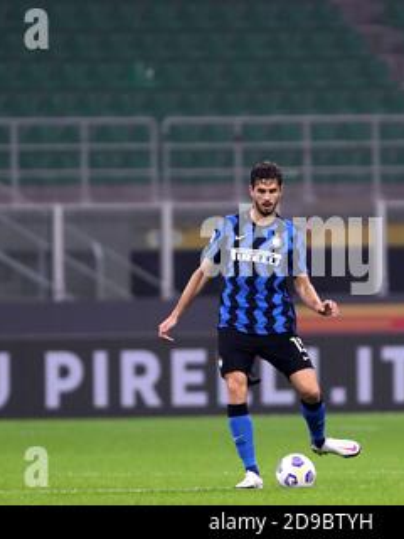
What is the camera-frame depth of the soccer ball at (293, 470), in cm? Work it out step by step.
Edge pixels: (276, 470), (316, 471)
Physical span across the line of sight ≈ 25.1 cm
Span in the image = √((316 − 276)² + (471 − 470)²) = 40 px
Focal length ≈ 2020 px
Distance = focal length × physical span ÷ span in the image = 2020 × 25.1 ÷ 40 = 1267.5 cm
